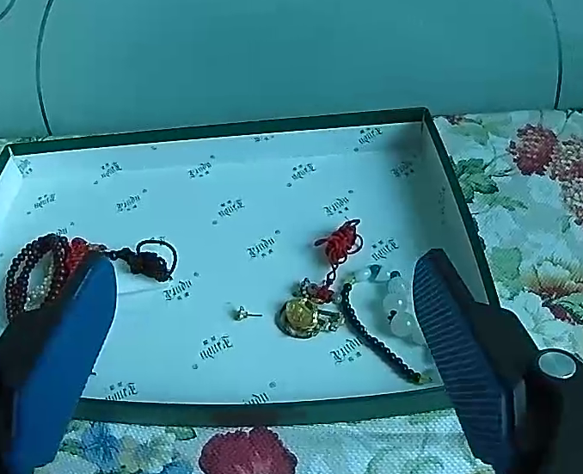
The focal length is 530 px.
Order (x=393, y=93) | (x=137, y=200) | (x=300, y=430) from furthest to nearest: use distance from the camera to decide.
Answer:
(x=393, y=93)
(x=137, y=200)
(x=300, y=430)

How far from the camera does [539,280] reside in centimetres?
30.6

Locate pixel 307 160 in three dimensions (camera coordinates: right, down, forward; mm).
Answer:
(12, -56, 389)

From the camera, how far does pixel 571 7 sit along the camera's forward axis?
384mm

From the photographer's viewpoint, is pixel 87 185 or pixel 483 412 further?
pixel 87 185

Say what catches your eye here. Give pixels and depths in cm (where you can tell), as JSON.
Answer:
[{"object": "gold pendant", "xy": [303, 316], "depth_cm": 29.8}, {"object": "shallow green-rimmed box", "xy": [258, 410], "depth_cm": 24.1}, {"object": "tiny earring stud", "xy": [242, 311], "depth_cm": 30.7}, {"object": "dark red bead bracelet", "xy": [39, 273]}]

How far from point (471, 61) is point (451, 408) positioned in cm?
30.1

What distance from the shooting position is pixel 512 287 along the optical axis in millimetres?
305

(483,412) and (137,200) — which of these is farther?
(137,200)

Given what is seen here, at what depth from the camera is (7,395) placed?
0.073m

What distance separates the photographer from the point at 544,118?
404mm

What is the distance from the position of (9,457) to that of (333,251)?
26.6 cm

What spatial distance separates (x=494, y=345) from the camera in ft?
0.284

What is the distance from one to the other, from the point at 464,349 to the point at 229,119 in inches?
16.14

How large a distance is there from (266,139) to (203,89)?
108mm

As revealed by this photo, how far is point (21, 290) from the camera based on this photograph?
303 mm

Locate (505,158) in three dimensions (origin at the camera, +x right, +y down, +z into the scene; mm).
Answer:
(163, -54, 379)

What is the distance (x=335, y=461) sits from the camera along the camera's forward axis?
0.816 feet
